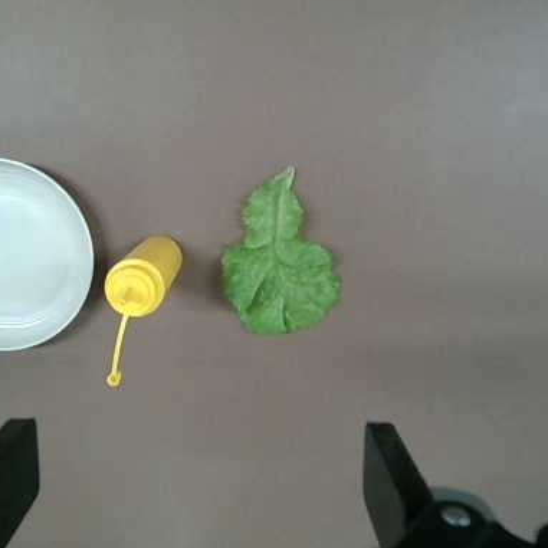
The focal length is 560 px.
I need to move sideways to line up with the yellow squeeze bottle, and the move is 2.6 inches to the left.
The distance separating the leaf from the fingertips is 15.9 inches.
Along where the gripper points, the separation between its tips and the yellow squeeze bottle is 10.5 inches.
